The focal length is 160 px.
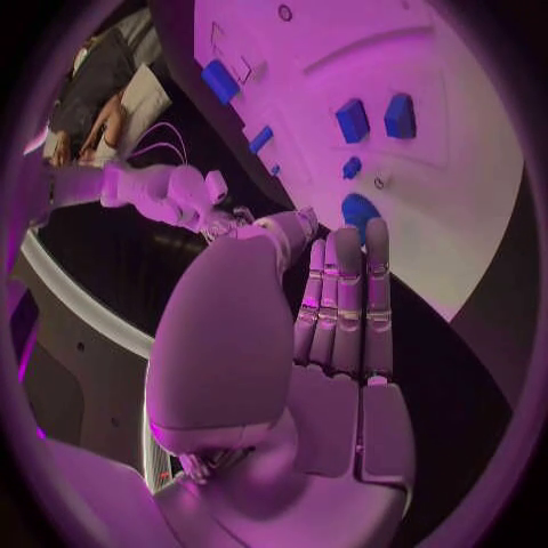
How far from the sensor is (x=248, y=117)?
0.22 metres

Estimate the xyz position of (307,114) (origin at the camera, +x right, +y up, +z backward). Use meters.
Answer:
(0.033, 0.132, -0.123)

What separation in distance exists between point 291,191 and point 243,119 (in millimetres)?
167

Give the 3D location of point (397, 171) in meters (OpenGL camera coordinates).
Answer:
(0.099, 0.066, -0.089)

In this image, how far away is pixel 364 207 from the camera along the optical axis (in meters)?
0.15

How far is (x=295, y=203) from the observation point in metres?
0.39

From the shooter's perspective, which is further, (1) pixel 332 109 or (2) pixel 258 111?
(2) pixel 258 111

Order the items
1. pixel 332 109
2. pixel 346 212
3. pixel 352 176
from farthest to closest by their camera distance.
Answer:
pixel 346 212 > pixel 352 176 > pixel 332 109

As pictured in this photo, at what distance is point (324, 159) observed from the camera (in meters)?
0.16

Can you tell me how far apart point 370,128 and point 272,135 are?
154mm

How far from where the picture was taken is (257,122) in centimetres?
20.9

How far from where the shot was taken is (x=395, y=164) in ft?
0.28

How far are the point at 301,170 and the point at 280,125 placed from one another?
0.07 m

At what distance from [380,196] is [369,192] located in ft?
0.05

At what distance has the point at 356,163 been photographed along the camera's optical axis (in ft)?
0.40

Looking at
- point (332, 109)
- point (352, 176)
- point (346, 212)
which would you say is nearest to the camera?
point (332, 109)

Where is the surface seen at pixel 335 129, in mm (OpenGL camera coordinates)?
(55, 107, -110)

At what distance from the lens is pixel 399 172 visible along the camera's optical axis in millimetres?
88

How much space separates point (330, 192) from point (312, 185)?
0.04m

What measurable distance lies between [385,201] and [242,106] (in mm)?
261

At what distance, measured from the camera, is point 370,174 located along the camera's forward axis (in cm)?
11.8

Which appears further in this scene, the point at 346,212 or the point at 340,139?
the point at 346,212
